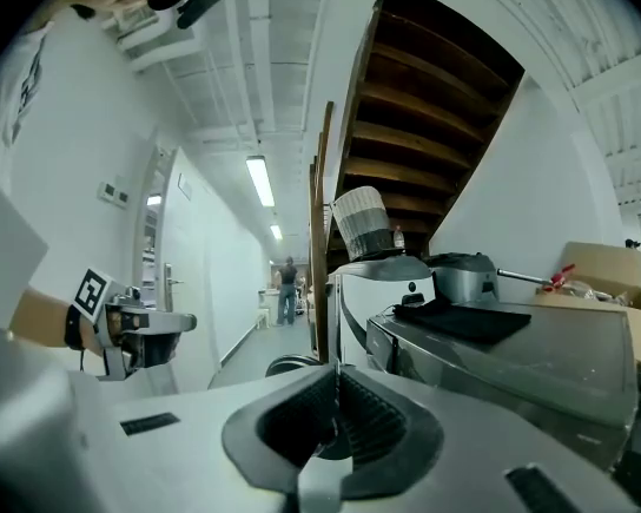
### How far is the surface at (x=325, y=185) from me, looking through this camera? A rough figure will do.
Estimated at 1.8 m.

### Between the surface at (x=463, y=388) and the surface at (x=317, y=333), what's closest to the camera?
The surface at (x=463, y=388), by the look of it.

### Quick one: the surface at (x=312, y=228) or the surface at (x=438, y=382), which is farther out from the camera?
The surface at (x=312, y=228) is the farther one.

### Compared with the surface at (x=284, y=346), is the surface at (x=408, y=238) farther from the camera?
No

### How far from the surface at (x=312, y=228) is the surface at (x=284, y=346)? A rough figure will do.
About 1.8 m.

### What is the direct line distance between the surface at (x=325, y=185) and the surface at (x=317, y=333)? A rough figure will do.
Just about 1.6 m.

### Please compute the straight-line distance between the surface at (x=408, y=238) and the surface at (x=438, y=382). A rough figure will do.
Best guess: 2.0 m.

